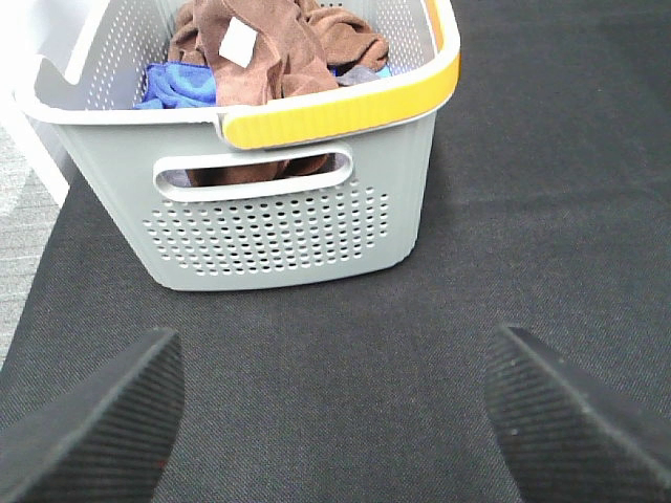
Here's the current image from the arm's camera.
Q: Is the point at [589, 482] less than 20cm away from where the picture was taken?
A: yes
Q: Need depth of the point at [664, 202] from the camera. Report lengths in centimetres. Round it. Just the number.
A: 46
Q: What distance separates the point at [624, 277] from the camera? Report lengths in centimetres. Round it. Just the number.
A: 42
Q: Can you estimate how far the point at [538, 480] is from the point at [664, 202]? Report lengths in centimetres. Round it. Just the number.
A: 45
Q: Find how much deeper the point at [376, 369] is than the point at [118, 474] in this image. Report lengths in centimetres. Round it. Just the number.
A: 29
